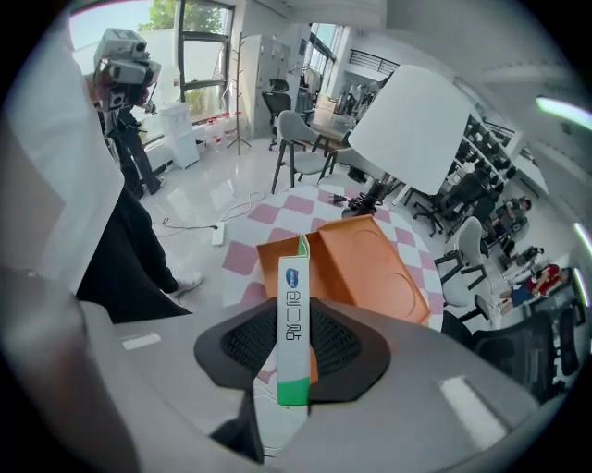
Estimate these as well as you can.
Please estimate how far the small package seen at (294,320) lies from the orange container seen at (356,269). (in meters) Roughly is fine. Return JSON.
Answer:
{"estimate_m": 0.16}
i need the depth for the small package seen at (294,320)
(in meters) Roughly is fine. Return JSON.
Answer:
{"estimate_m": 0.10}
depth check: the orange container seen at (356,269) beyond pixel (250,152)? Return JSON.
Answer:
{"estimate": false}
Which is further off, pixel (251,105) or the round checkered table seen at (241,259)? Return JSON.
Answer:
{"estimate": "pixel (251,105)"}
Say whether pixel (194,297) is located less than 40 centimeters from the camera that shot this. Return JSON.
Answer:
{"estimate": false}
